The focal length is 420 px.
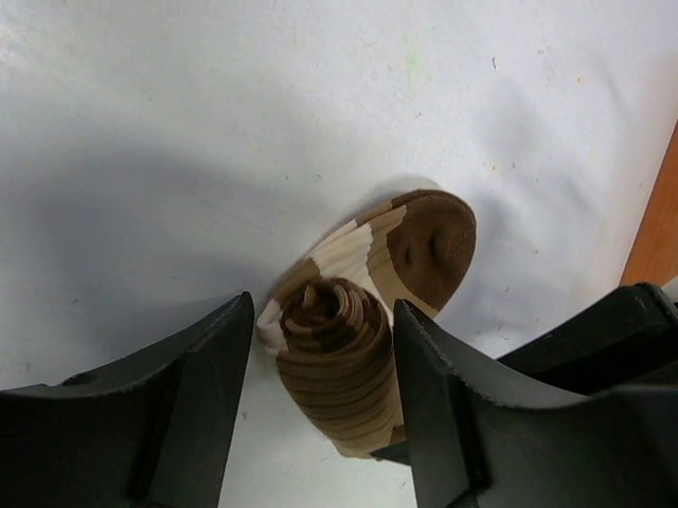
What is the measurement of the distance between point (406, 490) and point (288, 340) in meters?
0.183

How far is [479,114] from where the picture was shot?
21.6cm

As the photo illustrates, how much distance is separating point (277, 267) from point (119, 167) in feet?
0.211

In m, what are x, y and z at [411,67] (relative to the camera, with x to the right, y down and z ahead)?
(0.032, -0.081, 0.176)

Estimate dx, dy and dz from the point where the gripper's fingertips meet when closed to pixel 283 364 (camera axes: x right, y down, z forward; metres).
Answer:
(-0.013, 0.021, -0.001)

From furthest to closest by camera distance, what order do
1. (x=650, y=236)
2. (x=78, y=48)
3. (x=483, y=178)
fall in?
(x=650, y=236) > (x=483, y=178) > (x=78, y=48)

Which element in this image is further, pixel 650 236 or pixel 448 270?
pixel 650 236

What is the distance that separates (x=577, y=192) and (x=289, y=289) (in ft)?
0.896

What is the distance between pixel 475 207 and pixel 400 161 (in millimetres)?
71

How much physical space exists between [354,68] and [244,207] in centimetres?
6.9

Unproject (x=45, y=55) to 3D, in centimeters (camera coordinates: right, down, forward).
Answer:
(-7.0, -4.8, 9.9)

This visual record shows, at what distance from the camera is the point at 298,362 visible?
0.146 metres

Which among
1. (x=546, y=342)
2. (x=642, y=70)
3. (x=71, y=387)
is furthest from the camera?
(x=642, y=70)

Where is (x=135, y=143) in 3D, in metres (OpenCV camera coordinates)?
(-0.057, -0.032, 0.116)

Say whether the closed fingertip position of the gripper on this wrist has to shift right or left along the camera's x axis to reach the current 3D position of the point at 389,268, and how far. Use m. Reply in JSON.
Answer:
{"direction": "right", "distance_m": 0.029}

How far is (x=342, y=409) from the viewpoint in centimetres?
15.0

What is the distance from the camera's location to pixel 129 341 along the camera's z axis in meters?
0.129

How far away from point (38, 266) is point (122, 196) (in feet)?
0.092

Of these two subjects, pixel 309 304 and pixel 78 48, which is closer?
pixel 78 48

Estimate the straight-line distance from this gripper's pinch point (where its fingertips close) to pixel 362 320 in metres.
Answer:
0.016

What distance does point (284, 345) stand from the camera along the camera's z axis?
5.83 inches

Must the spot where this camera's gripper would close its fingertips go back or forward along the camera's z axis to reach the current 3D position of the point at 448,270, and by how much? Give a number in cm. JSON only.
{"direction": "forward", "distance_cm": 5.8}

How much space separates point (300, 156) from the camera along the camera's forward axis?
0.152m

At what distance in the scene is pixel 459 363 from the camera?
8.6 centimetres

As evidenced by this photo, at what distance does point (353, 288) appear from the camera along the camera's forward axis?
0.503 ft

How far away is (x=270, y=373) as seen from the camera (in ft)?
0.555

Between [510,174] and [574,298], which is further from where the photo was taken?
[574,298]
